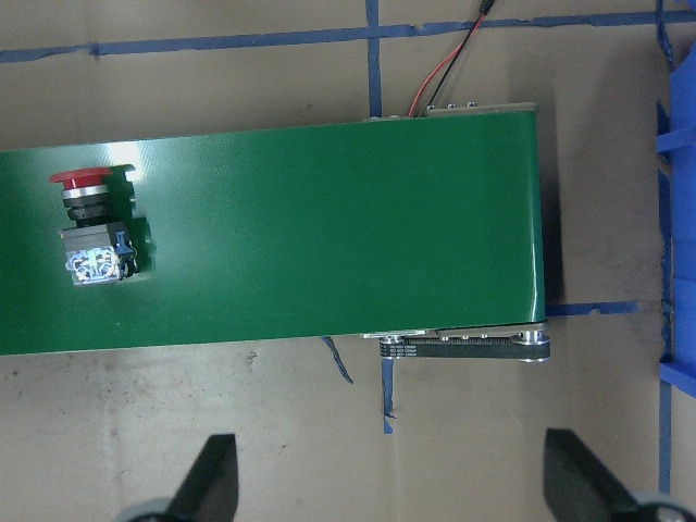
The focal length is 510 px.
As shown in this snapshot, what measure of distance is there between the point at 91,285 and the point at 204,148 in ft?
0.43

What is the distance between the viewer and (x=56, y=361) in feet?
1.46

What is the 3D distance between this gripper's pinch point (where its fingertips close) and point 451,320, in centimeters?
21.1

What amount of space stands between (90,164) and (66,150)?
20 mm

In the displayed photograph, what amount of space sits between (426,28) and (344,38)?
0.225 ft

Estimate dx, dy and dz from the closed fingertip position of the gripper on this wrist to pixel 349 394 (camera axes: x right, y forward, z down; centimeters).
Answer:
(-1.2, 28.1, 5.9)

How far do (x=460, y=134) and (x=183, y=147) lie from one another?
19.6 cm

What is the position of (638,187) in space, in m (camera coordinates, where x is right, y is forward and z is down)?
(0.242, 0.422, -0.062)

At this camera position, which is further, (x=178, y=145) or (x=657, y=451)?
(x=657, y=451)

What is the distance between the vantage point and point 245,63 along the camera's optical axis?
42.2 cm

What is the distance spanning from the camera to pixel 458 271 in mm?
360

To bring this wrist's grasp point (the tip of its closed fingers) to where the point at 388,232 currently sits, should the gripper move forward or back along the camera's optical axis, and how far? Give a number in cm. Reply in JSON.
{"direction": "forward", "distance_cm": 19.9}

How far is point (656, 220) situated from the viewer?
424 millimetres

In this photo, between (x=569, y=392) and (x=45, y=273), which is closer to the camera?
(x=45, y=273)

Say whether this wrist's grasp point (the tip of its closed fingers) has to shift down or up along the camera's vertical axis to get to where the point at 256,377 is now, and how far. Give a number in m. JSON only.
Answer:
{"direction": "down", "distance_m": 0.045}

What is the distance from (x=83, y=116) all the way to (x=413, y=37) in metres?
0.29

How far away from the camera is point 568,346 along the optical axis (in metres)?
0.43

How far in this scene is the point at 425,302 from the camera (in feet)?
1.19

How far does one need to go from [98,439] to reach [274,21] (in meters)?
0.39

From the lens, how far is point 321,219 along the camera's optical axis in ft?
1.18

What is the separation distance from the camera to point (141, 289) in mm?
367

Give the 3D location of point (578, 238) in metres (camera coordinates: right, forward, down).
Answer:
(0.192, 0.427, -0.019)

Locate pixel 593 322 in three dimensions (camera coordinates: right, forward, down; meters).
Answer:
(0.207, 0.432, 0.052)

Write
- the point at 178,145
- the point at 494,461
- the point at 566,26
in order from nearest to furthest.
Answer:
the point at 178,145 < the point at 566,26 < the point at 494,461

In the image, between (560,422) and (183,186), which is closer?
(183,186)

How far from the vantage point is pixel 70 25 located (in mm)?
423

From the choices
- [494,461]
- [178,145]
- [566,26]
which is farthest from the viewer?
[494,461]
